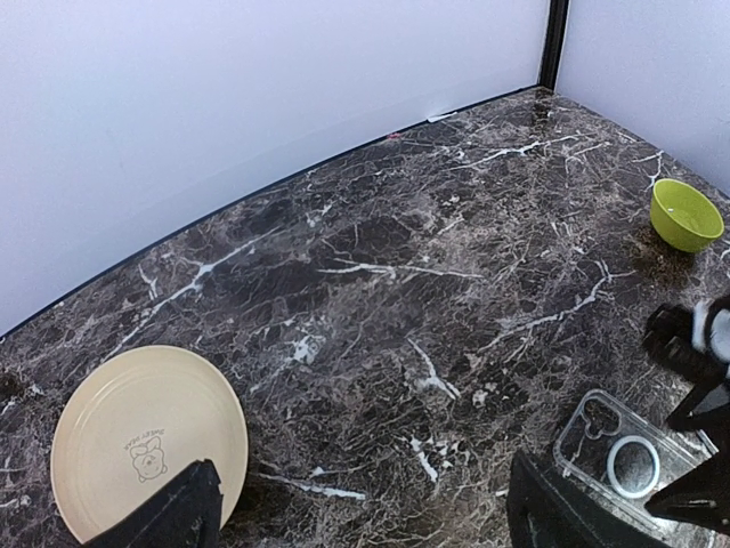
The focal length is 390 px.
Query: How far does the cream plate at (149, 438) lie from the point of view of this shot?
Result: 29 centimeters
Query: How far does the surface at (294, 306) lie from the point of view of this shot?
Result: 38 centimeters
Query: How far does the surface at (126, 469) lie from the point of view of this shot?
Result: 27 centimeters
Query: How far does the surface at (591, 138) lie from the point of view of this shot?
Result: 56 centimeters
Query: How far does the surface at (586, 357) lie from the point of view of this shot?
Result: 31 centimeters
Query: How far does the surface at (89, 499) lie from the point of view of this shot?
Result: 25 centimeters
